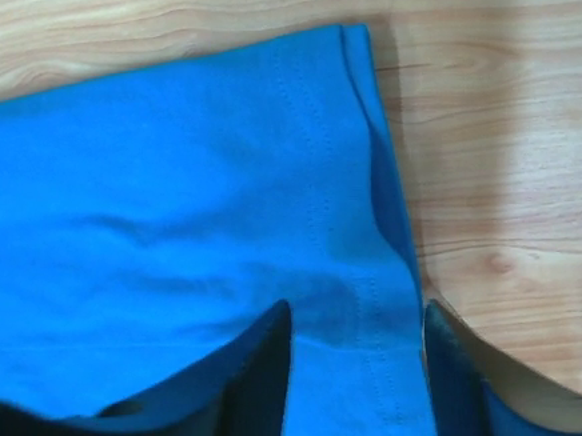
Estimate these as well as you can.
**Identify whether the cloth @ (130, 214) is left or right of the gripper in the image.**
Left

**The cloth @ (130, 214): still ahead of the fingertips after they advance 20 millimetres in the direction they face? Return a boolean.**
True

